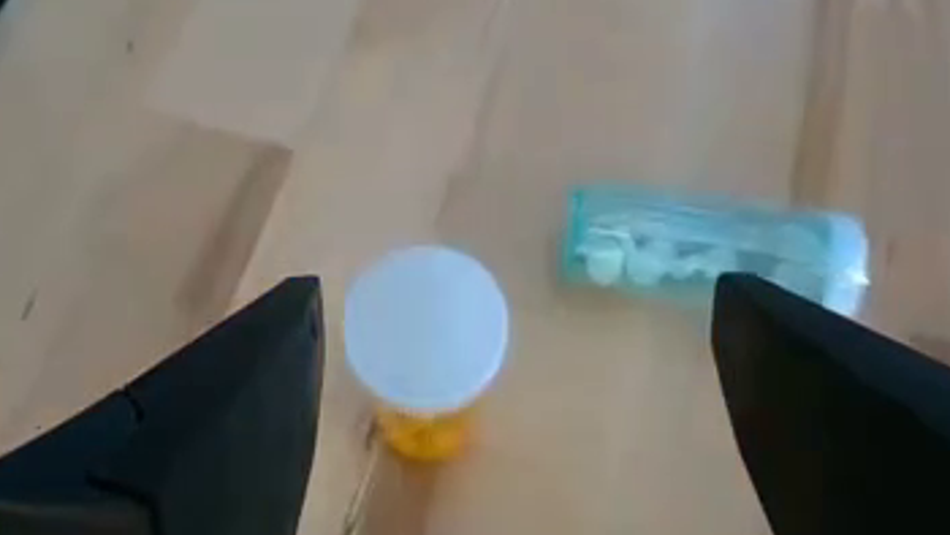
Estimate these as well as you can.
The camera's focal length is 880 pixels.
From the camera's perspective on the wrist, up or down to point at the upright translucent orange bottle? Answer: Down.
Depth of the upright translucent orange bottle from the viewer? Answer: About 5.4 inches.
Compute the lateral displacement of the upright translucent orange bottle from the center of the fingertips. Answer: Left 0.5 inches.
